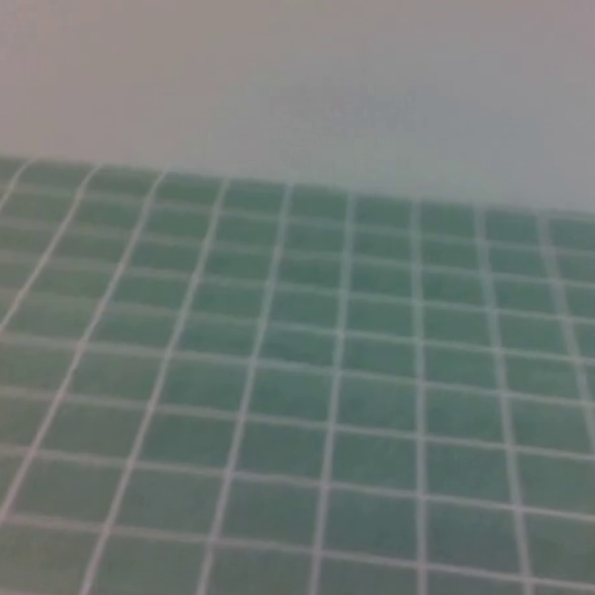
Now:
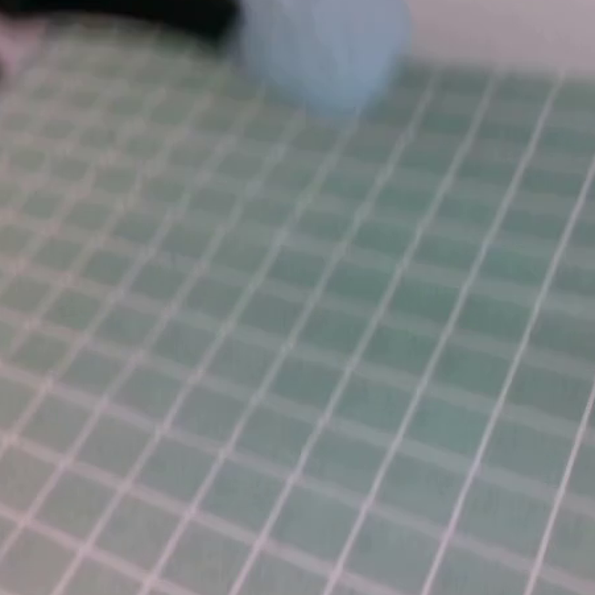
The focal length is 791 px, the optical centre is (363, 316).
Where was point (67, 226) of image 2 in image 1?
out of view
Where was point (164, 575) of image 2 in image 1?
out of view
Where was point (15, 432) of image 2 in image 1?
out of view
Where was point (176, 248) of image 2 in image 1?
out of view
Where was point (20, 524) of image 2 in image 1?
out of view
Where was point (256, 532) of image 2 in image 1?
out of view
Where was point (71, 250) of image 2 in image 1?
out of view
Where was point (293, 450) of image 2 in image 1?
out of view
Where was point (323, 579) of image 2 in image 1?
out of view
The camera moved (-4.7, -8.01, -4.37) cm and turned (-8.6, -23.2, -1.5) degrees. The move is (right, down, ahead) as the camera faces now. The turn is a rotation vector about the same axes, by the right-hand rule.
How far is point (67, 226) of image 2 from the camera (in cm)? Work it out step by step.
In image 1: out of view, so can't triangulate
Depth by eye ≈ 61.8 cm
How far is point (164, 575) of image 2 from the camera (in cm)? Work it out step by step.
In image 1: out of view, so can't triangulate
Depth by eye ≈ 43.5 cm
